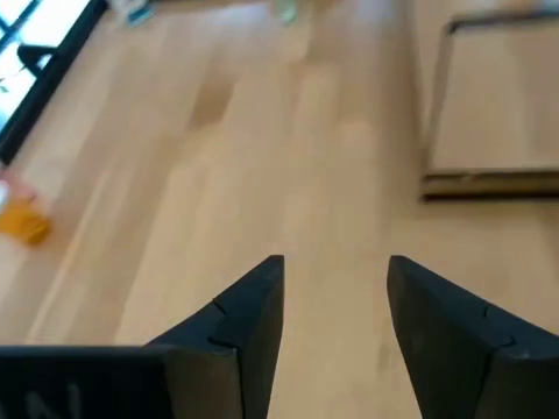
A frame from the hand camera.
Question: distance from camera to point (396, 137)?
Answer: 39.8 centimetres

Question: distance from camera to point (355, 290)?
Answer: 32.1 centimetres

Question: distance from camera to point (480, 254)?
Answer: 31.3 centimetres

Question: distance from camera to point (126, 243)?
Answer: 40.3 centimetres

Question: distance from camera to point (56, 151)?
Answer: 50.7 centimetres

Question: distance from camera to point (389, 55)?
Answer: 47.1 centimetres

